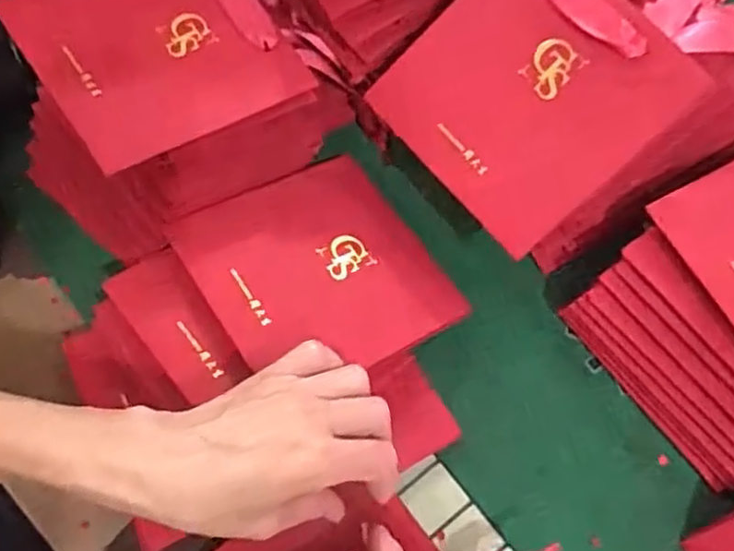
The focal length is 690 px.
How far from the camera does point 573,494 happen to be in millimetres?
419

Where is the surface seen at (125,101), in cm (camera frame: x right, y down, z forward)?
(-13.8, -9.9, 39.7)

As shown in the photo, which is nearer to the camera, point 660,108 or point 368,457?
point 368,457

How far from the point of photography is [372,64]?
1.437 ft

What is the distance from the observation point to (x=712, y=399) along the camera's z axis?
391 millimetres

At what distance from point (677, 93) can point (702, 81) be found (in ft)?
0.04

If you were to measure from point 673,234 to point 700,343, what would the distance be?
0.06 meters

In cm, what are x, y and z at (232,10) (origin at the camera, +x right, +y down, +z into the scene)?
(-8.4, -16.5, 43.7)

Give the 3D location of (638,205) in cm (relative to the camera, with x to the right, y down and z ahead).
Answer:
(16.9, -4.3, 43.6)

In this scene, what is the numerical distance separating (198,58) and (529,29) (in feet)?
0.64

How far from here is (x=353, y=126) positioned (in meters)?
0.48

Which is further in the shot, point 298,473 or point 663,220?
point 663,220

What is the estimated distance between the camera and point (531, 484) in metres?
0.42

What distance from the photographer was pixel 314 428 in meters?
0.33

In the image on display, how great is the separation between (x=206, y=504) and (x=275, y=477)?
33mm

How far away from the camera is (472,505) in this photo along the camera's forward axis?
414 millimetres

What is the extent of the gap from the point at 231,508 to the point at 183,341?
119 mm

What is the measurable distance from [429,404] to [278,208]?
0.508 ft

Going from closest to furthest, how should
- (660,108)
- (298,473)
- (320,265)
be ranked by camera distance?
1. (298,473)
2. (660,108)
3. (320,265)

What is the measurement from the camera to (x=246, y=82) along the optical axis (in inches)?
16.48

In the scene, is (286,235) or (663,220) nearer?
(663,220)

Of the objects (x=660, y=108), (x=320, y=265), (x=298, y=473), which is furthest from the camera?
(x=320, y=265)

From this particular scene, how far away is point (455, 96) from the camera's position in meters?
0.41
